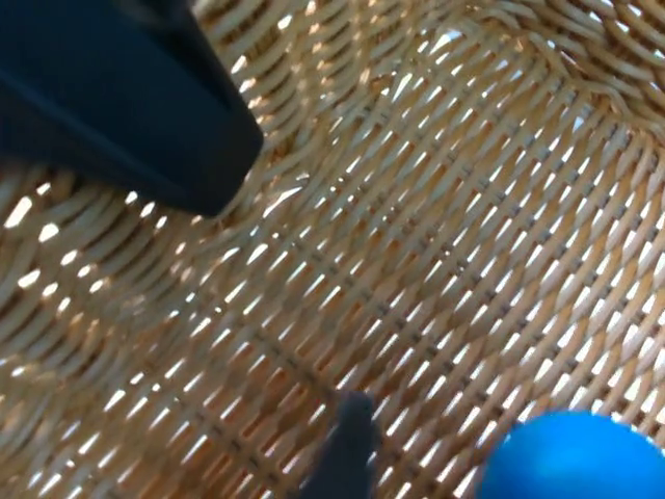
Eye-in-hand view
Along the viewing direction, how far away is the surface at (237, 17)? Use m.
0.126 metres
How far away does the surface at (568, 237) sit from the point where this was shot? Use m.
0.175 metres
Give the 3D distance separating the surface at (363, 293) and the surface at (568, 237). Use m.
0.060 metres
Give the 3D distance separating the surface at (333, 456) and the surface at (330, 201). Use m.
0.090 metres
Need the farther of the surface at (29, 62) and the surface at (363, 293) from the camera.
the surface at (363, 293)
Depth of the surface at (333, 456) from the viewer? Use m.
0.091 metres
